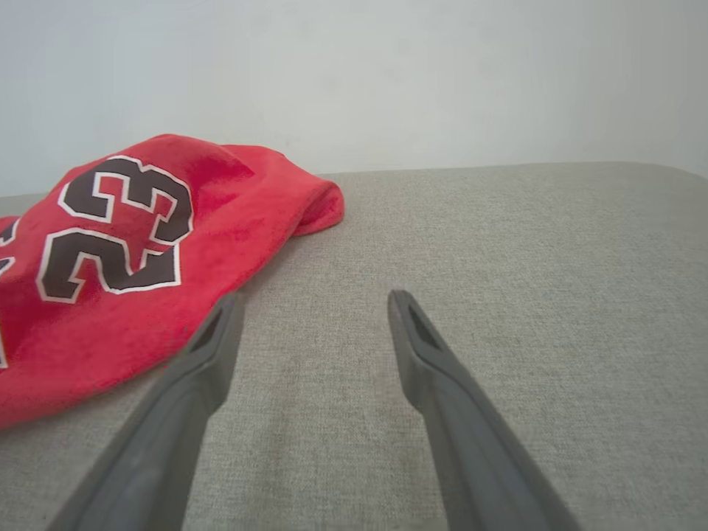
Input: Camera distance of the spot at pixel (375, 205) in metres? A rough figure will do.
Output: 0.32 meters
Input: Camera distance of the spot at pixel (121, 380) in metres? A rough figure will do.
Output: 0.16 meters
Input: Camera distance of the spot at pixel (183, 118) in metres? A rough figure will do.
Output: 0.54 meters
Input: Camera distance of the spot at pixel (680, 228) in metres? A rough figure will do.
Output: 0.27 meters
Input: Camera distance of the spot at pixel (104, 63) in metres? A rough figure will do.
Output: 0.50 meters
Input: Camera distance of the spot at pixel (689, 395) in metres? A rough figure will do.
Output: 0.16 meters
